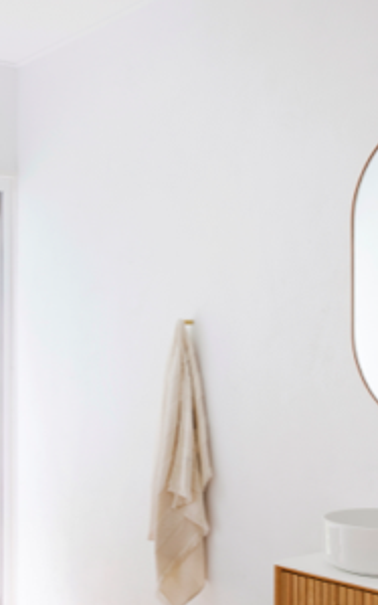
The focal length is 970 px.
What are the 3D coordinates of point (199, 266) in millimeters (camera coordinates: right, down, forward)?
(37, -135, 3748)

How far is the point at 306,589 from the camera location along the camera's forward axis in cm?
259

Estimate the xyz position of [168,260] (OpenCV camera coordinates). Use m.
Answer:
(-0.08, -0.17, 3.90)

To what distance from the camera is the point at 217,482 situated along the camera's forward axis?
3605 mm

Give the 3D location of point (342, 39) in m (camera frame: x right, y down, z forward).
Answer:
(0.48, -0.83, 3.22)

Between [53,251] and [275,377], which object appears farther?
[53,251]

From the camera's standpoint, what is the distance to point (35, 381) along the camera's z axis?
15.6 feet

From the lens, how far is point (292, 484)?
3309 mm

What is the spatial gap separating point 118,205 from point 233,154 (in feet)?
2.47

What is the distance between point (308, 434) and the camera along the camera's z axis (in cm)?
326

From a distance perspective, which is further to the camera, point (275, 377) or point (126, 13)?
point (126, 13)

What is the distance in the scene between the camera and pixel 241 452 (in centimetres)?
351

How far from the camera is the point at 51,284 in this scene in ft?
15.2

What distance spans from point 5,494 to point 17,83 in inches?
81.3

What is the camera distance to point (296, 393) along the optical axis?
3313mm

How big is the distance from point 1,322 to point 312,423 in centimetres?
216

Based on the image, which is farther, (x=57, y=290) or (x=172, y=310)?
(x=57, y=290)

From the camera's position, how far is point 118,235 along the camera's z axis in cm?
419

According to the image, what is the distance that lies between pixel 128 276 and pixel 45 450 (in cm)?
107

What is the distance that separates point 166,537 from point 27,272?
1784mm

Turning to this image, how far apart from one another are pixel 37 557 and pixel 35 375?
2.96ft
